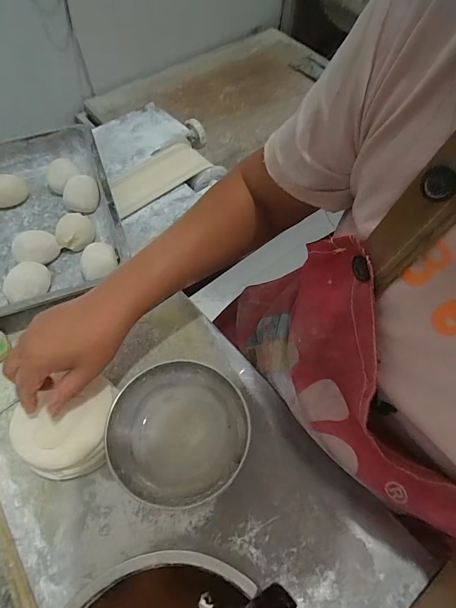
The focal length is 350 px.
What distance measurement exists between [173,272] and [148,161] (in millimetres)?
375

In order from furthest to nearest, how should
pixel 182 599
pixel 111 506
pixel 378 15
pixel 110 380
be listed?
pixel 110 380, pixel 111 506, pixel 182 599, pixel 378 15

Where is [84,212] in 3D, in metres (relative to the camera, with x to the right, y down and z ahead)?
(-0.231, -0.147, 0.565)

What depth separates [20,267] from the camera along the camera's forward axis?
479 mm

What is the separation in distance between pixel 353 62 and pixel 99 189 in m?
0.44

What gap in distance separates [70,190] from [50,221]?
6.7 cm

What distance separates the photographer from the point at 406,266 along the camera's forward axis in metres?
0.23

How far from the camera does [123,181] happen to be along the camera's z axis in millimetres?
612

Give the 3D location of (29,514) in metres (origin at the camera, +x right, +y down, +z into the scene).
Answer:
(-0.207, 0.220, 0.368)

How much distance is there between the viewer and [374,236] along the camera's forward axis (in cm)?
24.4

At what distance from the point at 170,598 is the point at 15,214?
564 millimetres

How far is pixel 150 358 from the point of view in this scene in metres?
0.46

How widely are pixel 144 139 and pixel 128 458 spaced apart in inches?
22.79

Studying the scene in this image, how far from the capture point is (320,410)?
0.34 meters

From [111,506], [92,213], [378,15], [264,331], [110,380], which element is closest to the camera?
[378,15]

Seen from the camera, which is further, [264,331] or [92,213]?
[92,213]

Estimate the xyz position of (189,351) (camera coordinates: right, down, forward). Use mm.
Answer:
(-51, 63, 469)

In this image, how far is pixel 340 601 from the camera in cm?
34.7

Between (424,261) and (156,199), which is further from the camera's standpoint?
(156,199)

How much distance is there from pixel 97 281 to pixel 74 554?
0.974 feet

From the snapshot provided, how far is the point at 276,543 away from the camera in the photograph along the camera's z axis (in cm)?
36.8

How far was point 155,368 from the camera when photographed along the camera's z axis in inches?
15.38

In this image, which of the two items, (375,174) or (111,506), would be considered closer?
(375,174)
